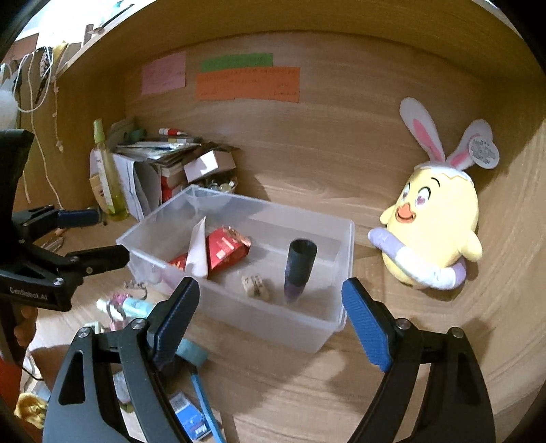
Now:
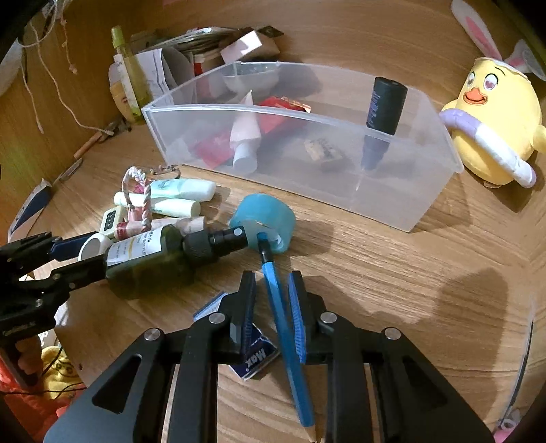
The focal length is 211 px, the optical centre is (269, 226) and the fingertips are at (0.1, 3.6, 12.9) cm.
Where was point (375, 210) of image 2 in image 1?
[285, 341]
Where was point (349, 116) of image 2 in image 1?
[288, 238]
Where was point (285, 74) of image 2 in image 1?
[235, 201]
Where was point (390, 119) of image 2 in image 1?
[300, 278]
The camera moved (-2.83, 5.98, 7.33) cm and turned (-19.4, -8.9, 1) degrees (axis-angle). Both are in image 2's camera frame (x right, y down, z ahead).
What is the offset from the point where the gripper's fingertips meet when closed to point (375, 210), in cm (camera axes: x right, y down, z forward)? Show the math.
Same point in image 1: (285, 341)
Lens distortion: too large to triangulate
Estimated depth ≈ 14.3 cm
Right of the camera ≈ 7.9 cm
Down from the camera ≈ -1.2 cm
Offset = (right, down, depth) - fingertips = (7.9, -1.2, 14.3) - (0.1, 3.6, 12.9) = (7.8, -4.8, 1.4) cm
Is that point where the fingertips would close? no
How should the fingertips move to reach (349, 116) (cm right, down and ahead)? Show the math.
Same point in image 1: (288, 238)
Lens distortion: too large to triangulate
Estimated depth ≈ 23.0 cm
Right of the camera ≈ 10.4 cm
Down from the camera ≈ -14.1 cm
Offset = (right, down, depth) - fingertips = (10.4, -14.1, 23.0) - (0.1, 3.6, 12.9) = (10.3, -17.7, 10.1) cm
Is that point where the fingertips would close? no
